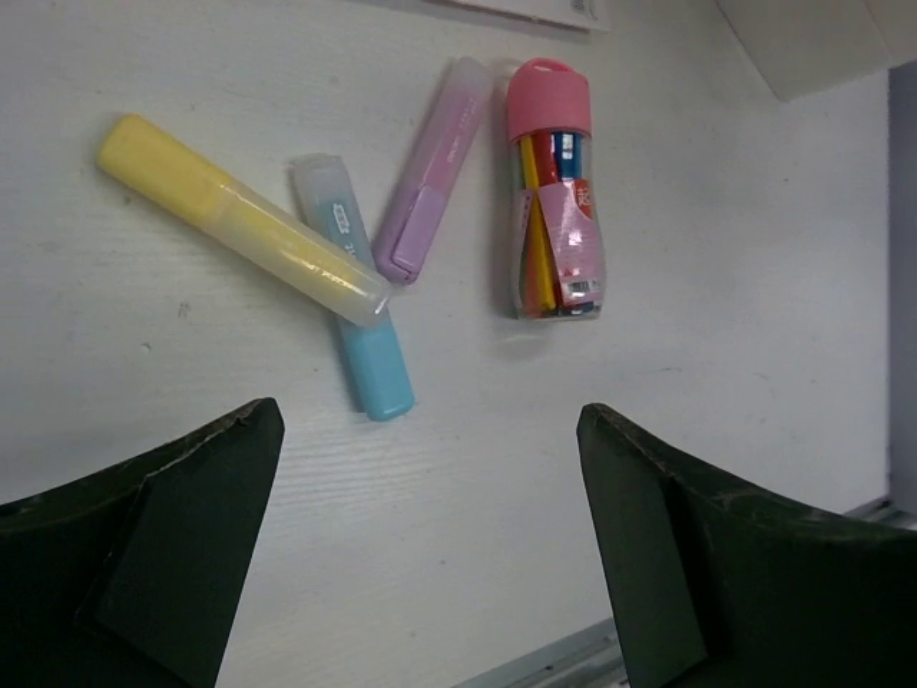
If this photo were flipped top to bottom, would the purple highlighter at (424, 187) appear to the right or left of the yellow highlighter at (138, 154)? right
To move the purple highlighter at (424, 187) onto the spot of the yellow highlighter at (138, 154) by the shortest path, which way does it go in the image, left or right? left
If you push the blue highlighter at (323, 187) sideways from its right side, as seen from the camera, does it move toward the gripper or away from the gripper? away from the gripper
